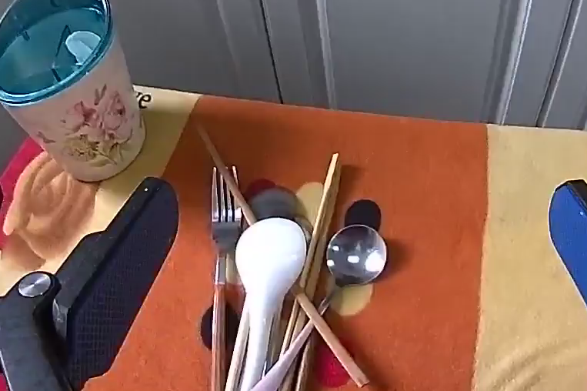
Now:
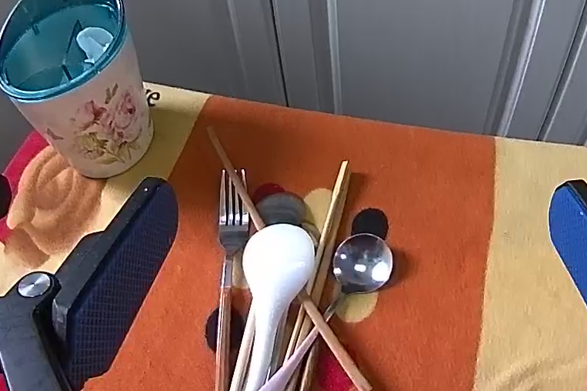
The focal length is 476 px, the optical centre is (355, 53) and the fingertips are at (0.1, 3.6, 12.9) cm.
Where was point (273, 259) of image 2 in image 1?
[265, 254]
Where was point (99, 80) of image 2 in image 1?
[87, 81]
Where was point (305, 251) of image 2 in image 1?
[297, 244]
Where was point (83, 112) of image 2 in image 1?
[73, 114]
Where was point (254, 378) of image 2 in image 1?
[250, 374]
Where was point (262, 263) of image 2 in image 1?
[255, 258]
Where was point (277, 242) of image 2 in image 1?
[269, 236]
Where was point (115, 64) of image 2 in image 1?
[103, 65]
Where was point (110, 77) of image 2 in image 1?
[98, 78]
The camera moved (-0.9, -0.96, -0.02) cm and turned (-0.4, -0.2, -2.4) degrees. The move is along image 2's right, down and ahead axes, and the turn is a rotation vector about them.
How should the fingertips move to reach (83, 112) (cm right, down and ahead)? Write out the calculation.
Match in image 1: (73, 114)
Lens distortion: too large to triangulate
Depth ≈ 30.2 cm
Right of the camera ≈ -19.7 cm
Down from the camera ≈ 4.3 cm
Offset = (right, down, depth) - fingertips = (-19.7, 4.3, 30.2) - (0.1, 3.6, 12.9) = (-19.8, 0.7, 17.3) cm
Between the fingers? no
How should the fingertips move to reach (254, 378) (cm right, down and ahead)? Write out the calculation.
Match in image 1: (250, 374)
Lens distortion: too large to triangulate
Depth ≈ 23.7 cm
Right of the camera ≈ -6.2 cm
Down from the camera ≈ 19.9 cm
Offset = (right, down, depth) - fingertips = (-6.2, 19.9, 23.7) - (0.1, 3.6, 12.9) = (-6.3, 16.3, 10.8) cm
Between the fingers? no
